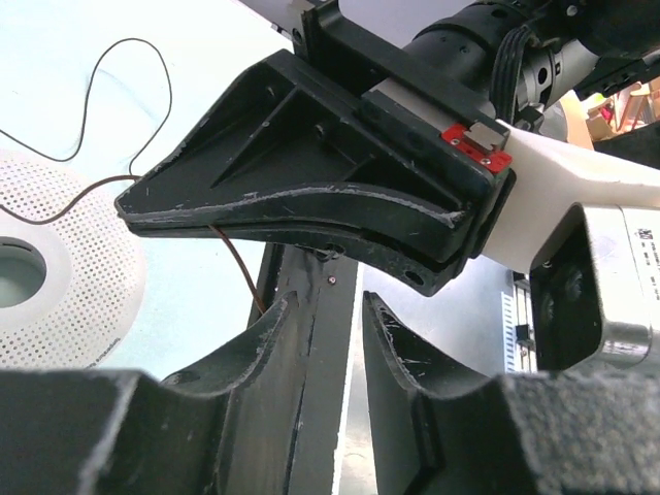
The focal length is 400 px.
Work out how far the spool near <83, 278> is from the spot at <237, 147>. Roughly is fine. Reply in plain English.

The spot at <237, 147> lies at a distance from the spool near <83, 278> of about 247 mm.

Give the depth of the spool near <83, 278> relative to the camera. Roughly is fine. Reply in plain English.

The spool near <83, 278> appears at a camera distance of 324 mm.

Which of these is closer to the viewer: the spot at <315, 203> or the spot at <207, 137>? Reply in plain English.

Depth-wise, of the spot at <315, 203> and the spot at <207, 137>, the nearer is the spot at <315, 203>.

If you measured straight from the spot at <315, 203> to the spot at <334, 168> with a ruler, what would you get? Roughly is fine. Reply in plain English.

The vector from the spot at <315, 203> to the spot at <334, 168> has a length of 17 mm.

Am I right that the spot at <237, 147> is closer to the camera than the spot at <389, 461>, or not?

nope

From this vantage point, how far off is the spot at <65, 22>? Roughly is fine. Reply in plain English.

The distance between the lens and the spot at <65, 22> is 446 mm.

